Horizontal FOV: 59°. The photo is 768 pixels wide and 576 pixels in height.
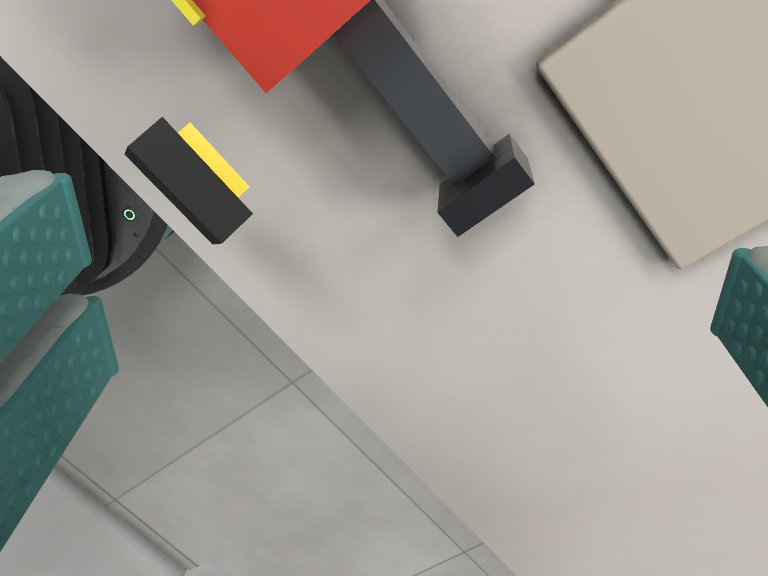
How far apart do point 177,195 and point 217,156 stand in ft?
0.08

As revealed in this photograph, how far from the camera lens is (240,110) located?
370 millimetres

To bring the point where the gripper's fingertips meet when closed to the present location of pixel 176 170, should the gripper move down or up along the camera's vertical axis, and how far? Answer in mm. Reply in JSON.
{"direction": "up", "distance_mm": 35}

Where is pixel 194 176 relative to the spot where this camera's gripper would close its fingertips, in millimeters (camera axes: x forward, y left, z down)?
(81, 63, -34)

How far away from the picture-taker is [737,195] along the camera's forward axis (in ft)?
1.15

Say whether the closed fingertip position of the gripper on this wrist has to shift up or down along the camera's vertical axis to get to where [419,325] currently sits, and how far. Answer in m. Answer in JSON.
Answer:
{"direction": "down", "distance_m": 0.024}

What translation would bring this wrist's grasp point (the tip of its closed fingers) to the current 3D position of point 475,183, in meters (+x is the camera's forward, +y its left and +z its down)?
(0.186, -0.039, -0.048)

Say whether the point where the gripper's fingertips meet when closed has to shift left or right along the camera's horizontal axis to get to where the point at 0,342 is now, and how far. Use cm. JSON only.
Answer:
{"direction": "left", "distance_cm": 6.2}

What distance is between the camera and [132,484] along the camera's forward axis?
1623 millimetres

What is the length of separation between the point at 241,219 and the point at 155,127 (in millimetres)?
38

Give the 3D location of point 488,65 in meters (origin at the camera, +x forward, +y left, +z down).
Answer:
(0.347, -0.053, -0.113)

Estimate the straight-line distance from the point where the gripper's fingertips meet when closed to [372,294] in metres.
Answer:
0.28

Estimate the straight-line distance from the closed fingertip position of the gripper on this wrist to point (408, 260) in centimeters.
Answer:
27.1

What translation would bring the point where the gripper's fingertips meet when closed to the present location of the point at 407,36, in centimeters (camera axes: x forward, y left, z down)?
(18.6, -0.7, -11.6)

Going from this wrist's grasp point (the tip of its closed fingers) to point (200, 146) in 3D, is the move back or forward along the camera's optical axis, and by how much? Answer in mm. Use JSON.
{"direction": "forward", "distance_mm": 93}

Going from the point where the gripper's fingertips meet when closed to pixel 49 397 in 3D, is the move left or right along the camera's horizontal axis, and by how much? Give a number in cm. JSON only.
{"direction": "left", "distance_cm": 6.2}

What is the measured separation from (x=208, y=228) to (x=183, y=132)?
0.113 feet

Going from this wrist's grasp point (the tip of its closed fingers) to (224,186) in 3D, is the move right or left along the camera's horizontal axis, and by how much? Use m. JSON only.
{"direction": "left", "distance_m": 0.055}

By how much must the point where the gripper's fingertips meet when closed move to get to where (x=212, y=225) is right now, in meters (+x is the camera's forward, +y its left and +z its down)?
(0.083, 0.058, -0.019)

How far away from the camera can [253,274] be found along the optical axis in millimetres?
418
